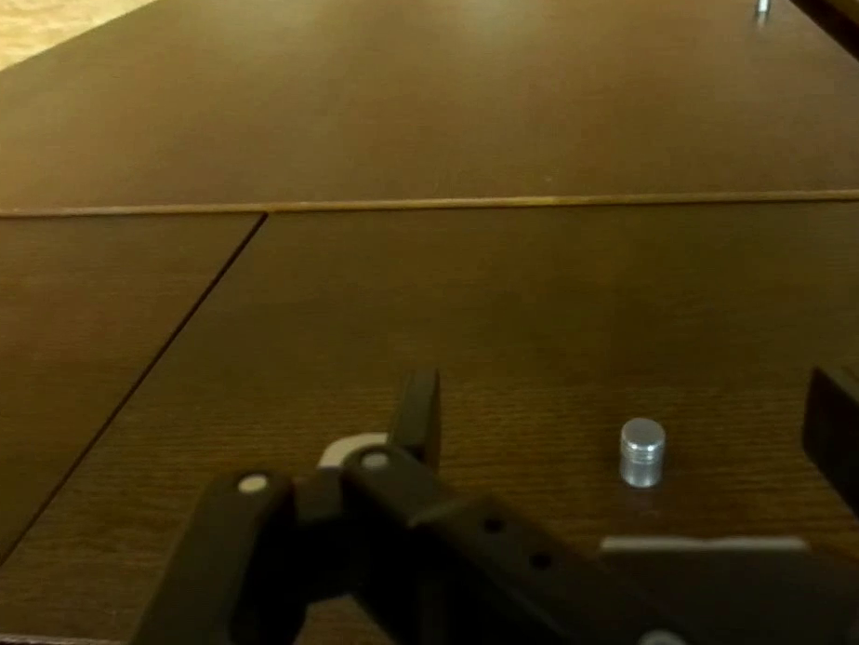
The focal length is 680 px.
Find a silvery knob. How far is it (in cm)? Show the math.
Position in the image: (643, 450)
Edges: (642, 418), (642, 489)
Apparent size = 489 - 418 = 71 px
Actual size ≈ 2.0 cm
Distance from the camera = focal length × actual size / apparent size = 680 × 2.0 / 71 = 19.2 cm
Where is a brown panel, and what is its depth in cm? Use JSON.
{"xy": [455, 97], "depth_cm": 46.6}
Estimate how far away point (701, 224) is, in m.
0.305
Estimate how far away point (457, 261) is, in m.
0.296
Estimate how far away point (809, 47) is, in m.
0.498
